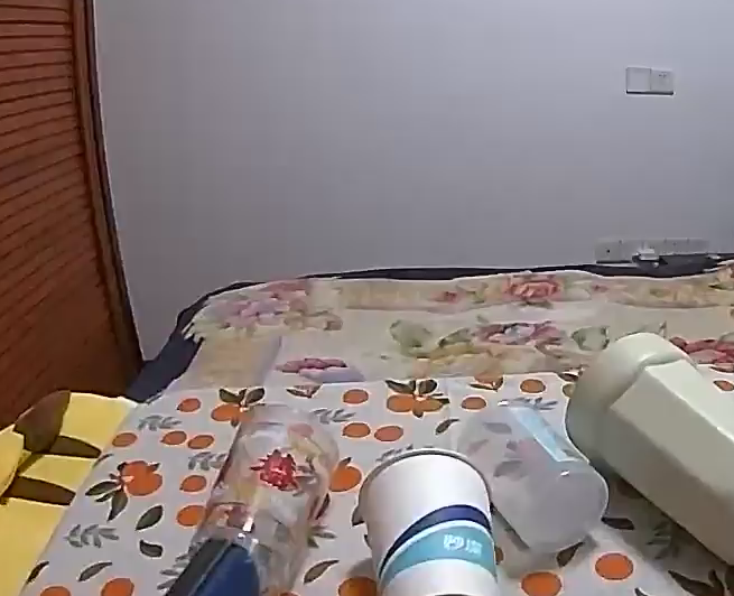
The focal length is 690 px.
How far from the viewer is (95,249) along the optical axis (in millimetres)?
1297

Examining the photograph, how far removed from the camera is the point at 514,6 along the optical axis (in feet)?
6.818

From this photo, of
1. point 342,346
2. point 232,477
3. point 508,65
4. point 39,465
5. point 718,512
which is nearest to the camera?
point 718,512

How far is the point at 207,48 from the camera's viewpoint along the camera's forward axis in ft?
7.167

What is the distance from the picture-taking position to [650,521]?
36.1 cm

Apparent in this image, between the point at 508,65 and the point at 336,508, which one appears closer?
the point at 336,508

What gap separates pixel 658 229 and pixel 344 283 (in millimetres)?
1330

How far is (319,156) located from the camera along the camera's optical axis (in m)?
2.291

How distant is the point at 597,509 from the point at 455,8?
2.049m

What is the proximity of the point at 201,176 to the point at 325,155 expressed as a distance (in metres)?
0.444

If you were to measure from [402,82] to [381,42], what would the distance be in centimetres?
15.4

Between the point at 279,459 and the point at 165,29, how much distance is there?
2.165 metres

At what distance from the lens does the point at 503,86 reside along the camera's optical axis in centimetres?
217.2

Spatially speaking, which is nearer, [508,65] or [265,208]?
[508,65]

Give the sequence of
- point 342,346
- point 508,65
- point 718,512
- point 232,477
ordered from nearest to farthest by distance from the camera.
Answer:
1. point 718,512
2. point 232,477
3. point 342,346
4. point 508,65

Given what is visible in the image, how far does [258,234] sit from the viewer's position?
239.3 cm

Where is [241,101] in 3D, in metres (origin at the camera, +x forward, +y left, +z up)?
(2.242, 0.443, 0.656)

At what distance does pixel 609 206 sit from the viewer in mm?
2283

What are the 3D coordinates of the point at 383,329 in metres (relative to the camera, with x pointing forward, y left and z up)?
(1.338, -0.032, -0.061)

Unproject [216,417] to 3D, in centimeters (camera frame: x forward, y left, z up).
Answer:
(52.8, 12.0, -9.0)

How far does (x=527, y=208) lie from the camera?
230.6 centimetres

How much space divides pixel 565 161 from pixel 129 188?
153.1 cm

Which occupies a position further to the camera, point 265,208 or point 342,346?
point 265,208
